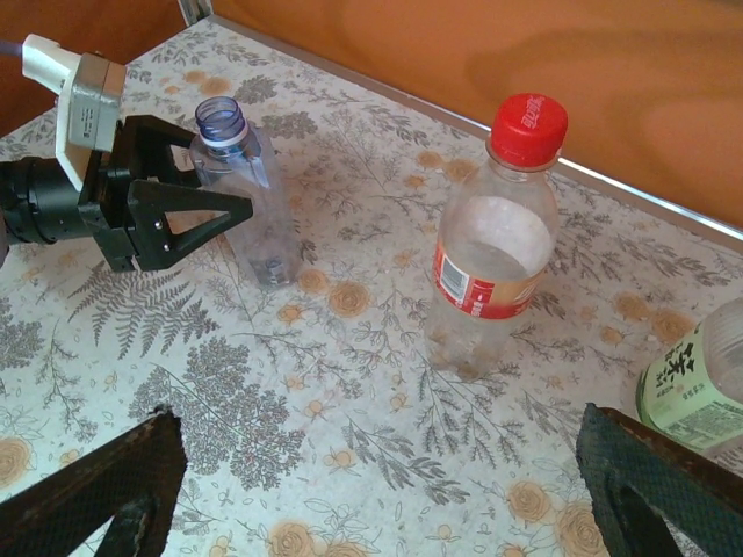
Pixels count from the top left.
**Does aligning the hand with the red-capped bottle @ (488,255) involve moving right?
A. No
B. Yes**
B.

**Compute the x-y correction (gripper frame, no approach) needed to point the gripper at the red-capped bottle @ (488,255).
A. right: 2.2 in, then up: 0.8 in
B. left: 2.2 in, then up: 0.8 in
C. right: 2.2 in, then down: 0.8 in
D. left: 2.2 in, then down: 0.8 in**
C.

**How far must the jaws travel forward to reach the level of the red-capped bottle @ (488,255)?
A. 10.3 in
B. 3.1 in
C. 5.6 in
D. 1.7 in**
C.

